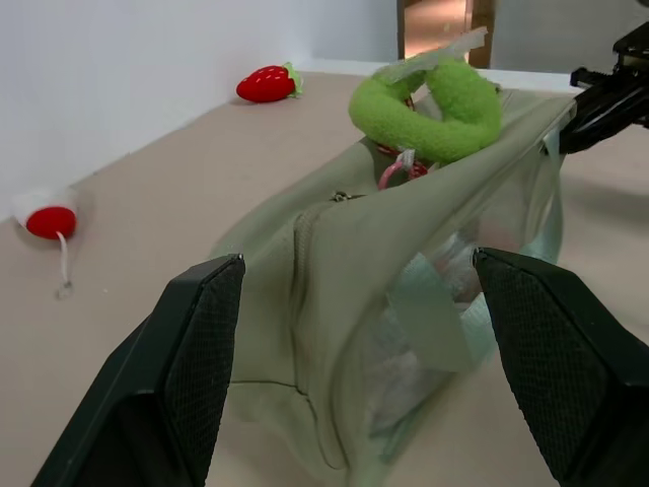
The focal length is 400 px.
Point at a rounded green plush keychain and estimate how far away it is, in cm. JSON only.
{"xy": [467, 98], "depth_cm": 19.7}
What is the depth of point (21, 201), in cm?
45.1
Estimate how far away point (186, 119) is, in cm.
69.4
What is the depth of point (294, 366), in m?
0.187
